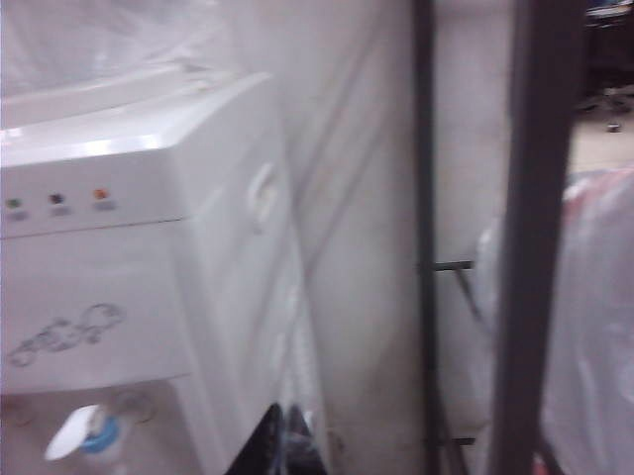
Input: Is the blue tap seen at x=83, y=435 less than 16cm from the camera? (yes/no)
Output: No
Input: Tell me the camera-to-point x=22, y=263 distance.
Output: 24.8cm
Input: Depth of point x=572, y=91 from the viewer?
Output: 15.6cm
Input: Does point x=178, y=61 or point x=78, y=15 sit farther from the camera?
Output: Point x=178, y=61
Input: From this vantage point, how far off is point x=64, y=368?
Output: 27.9cm
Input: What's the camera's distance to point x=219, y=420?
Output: 29.5cm
